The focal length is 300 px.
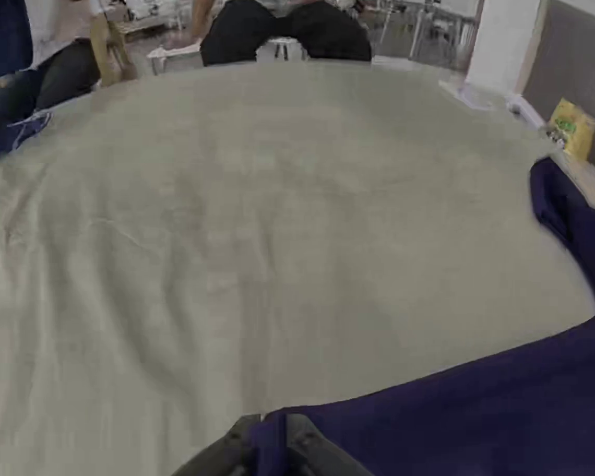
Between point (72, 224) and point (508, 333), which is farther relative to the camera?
point (72, 224)

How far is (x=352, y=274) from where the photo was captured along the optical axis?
217 mm

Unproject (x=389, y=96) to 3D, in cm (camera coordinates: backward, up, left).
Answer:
(-50.1, 26.4, -16.8)

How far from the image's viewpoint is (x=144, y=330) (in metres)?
0.177

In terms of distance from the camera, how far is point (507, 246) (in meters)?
0.254

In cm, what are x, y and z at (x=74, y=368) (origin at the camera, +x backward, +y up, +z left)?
(-15.1, -8.3, 15.4)

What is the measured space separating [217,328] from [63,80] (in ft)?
3.147

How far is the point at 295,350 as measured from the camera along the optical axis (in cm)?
17.5

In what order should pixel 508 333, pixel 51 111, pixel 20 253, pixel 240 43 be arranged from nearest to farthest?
pixel 508 333 < pixel 20 253 < pixel 51 111 < pixel 240 43

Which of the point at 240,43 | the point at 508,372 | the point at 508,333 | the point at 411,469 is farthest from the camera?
the point at 240,43

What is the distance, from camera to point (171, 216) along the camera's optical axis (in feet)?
0.830

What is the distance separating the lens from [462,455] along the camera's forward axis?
0.121 m

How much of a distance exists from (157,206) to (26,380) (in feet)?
0.631

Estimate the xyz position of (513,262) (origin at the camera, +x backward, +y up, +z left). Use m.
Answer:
(-0.240, -0.013, -0.208)

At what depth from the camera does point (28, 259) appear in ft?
0.711

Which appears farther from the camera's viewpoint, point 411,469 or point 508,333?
point 508,333

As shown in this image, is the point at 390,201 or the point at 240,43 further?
the point at 240,43

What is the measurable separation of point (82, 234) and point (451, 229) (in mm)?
352

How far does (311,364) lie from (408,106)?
0.473 metres

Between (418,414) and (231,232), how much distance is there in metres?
0.190

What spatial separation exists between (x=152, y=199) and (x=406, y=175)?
26.6 centimetres

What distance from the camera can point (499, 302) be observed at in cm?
20.9

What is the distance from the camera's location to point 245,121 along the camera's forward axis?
388 millimetres
